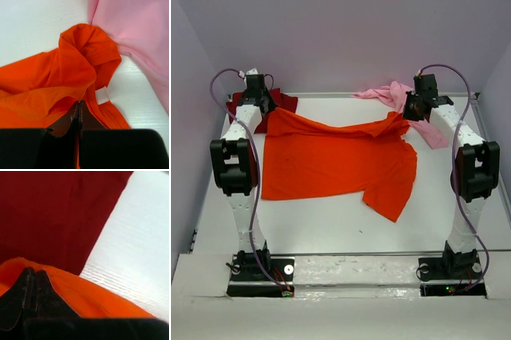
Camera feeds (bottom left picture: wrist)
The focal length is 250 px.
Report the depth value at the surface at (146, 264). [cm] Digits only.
29.9
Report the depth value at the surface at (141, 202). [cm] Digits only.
29.3
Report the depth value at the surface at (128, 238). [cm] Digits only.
28.9
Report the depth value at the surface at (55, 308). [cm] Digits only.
8.6
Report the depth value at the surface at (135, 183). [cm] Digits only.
28.9
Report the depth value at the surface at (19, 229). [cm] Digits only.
22.0
